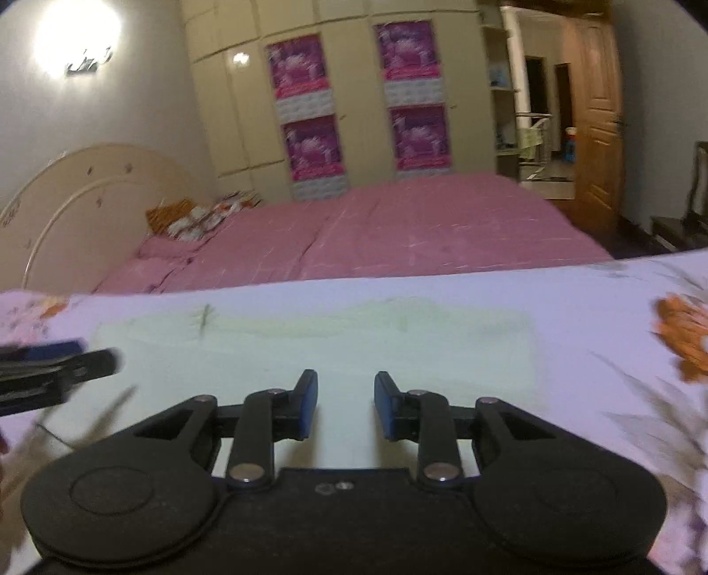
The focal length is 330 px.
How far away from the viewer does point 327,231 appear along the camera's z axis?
1.17 metres

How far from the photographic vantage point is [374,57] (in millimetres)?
1766

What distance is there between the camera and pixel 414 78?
1.84m

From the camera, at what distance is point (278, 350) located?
0.21m

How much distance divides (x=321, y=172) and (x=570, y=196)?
2.75m

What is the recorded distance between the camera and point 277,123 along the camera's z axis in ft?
6.75

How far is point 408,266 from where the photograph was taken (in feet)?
2.97

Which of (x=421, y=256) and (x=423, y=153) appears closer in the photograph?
(x=421, y=256)

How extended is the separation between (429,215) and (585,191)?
2401 millimetres

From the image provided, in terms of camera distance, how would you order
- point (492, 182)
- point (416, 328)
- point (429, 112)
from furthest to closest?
point (429, 112), point (492, 182), point (416, 328)

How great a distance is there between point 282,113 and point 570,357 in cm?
237.5

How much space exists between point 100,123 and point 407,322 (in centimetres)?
184.2

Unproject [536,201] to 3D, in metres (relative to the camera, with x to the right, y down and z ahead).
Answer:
(0.840, -0.462, 1.284)

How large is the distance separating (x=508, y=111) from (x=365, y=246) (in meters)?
2.18

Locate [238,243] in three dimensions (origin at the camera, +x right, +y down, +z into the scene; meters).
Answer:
(-0.495, -0.261, 1.377)

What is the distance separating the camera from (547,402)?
0.518 ft

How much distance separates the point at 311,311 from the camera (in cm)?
23.1

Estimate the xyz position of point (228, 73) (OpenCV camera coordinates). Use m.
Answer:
(-0.877, -1.654, 1.833)

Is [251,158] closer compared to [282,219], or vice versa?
[282,219]

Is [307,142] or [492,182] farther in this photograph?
[307,142]

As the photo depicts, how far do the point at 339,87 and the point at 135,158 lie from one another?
1.39 meters

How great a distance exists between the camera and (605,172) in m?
2.02

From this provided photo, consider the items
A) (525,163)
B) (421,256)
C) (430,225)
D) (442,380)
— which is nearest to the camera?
(442,380)
